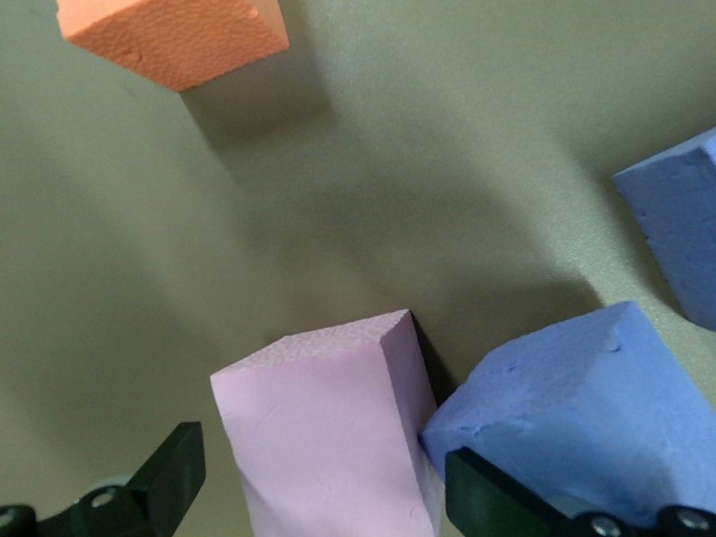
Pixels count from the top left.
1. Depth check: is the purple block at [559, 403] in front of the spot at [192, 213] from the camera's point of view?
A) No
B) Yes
B)
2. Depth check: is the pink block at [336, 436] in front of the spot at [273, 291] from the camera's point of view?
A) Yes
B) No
A)
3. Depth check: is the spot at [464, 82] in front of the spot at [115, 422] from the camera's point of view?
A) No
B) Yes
B)
